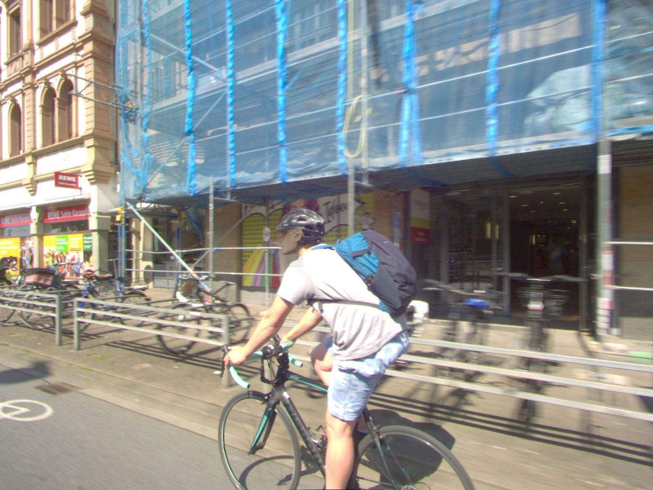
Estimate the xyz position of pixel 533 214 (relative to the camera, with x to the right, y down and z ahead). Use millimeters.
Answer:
(9186, -1285, 17542)

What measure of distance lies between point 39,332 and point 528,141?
826 cm

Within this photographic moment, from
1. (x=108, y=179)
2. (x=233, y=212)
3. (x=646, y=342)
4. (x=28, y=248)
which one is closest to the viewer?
(x=646, y=342)

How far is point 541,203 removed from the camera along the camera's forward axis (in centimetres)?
1396

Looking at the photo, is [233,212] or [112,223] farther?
[112,223]

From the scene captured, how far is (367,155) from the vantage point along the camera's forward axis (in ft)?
20.3

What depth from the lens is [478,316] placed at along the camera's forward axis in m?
4.00

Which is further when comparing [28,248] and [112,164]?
[28,248]

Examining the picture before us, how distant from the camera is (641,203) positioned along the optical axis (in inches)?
230

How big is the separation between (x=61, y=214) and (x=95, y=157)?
3639 mm

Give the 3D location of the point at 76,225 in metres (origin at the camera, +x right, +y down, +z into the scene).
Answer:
(-11.06, -0.82, 18.04)

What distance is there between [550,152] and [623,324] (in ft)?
10.2

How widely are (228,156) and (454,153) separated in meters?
4.44

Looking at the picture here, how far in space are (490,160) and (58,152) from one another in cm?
1660

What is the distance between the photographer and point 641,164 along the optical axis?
5.67 metres

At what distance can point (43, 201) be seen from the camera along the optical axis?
16000mm

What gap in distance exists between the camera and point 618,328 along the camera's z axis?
6095mm

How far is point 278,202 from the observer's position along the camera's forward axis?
9.45 meters

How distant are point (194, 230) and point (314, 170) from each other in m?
8.40

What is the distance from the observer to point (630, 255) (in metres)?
5.93

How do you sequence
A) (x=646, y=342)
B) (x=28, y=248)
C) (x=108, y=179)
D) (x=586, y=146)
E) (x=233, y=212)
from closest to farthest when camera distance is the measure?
(x=586, y=146) → (x=646, y=342) → (x=233, y=212) → (x=108, y=179) → (x=28, y=248)

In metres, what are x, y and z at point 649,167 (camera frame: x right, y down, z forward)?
(4.77, -1.10, 5.81)

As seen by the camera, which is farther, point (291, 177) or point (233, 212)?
point (233, 212)
